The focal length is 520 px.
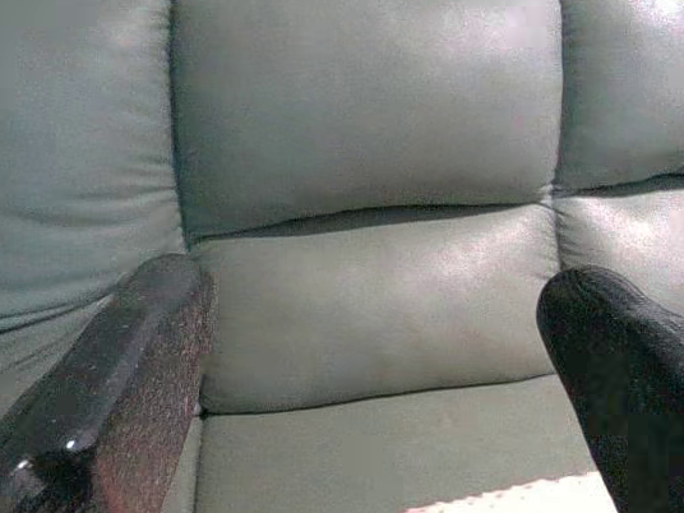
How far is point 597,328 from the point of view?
0.082 metres

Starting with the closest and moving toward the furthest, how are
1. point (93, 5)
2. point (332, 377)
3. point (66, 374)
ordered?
point (66, 374)
point (93, 5)
point (332, 377)

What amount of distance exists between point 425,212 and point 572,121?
9.31 inches

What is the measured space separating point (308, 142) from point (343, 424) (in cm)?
33.8

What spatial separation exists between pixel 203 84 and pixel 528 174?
43.4 centimetres

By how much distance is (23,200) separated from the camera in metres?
0.529

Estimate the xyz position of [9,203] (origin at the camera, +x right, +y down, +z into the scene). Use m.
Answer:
(-0.336, -0.053, 0.525)

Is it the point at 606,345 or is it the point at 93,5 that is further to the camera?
the point at 93,5

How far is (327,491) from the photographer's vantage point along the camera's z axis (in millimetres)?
534

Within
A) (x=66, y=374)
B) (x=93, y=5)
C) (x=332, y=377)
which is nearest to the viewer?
(x=66, y=374)

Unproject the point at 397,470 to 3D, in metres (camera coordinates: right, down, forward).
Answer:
(0.059, 0.228, 0.554)

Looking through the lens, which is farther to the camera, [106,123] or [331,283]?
[331,283]

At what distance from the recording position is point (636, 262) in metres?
0.728

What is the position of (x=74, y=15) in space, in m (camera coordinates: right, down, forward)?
(-0.277, -0.249, 0.536)

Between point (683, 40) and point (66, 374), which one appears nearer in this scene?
point (66, 374)

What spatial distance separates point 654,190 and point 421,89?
0.405 m

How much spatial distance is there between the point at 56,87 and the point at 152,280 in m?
0.537

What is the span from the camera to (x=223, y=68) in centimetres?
58.5

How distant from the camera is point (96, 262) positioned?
0.579 meters

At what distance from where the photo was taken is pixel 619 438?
0.251ft

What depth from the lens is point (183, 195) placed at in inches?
25.21

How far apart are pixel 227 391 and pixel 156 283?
23.43 inches

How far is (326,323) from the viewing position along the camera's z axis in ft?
2.116
